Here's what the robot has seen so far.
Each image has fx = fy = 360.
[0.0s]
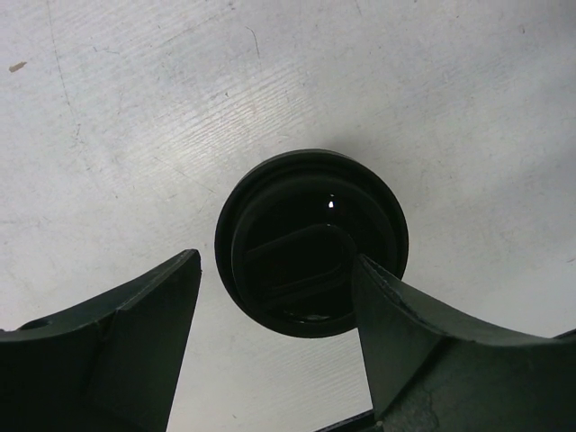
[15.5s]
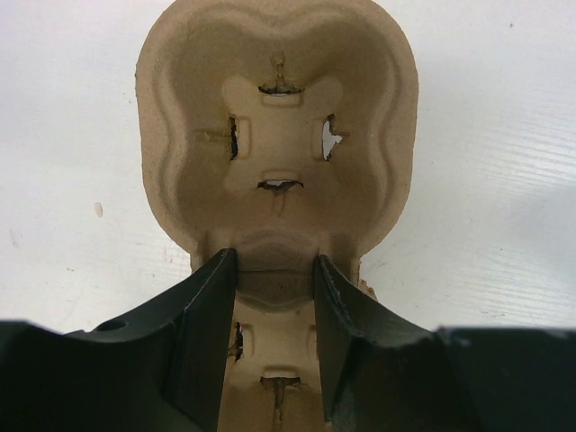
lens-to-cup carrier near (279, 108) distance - 0.168 metres.
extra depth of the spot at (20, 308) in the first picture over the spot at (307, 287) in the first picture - 0.120 metres.
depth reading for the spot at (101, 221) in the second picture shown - 0.228 metres.
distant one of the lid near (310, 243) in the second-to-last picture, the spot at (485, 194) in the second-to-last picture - The spot at (485, 194) in the second-to-last picture.
